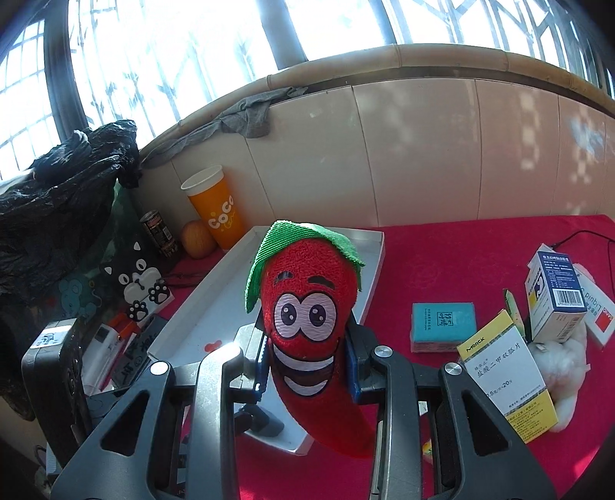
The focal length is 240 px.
Looking through the camera, the red chilli plush near (311, 331) is about 0.082 m away.
Of pixel (146, 357) and pixel (293, 309), the lower depth value goes to pixel (293, 309).
In camera coordinates, pixel (329, 114) has a depth of 0.320 m.
From where the picture was taken, pixel (316, 393) is about 0.079 m away.
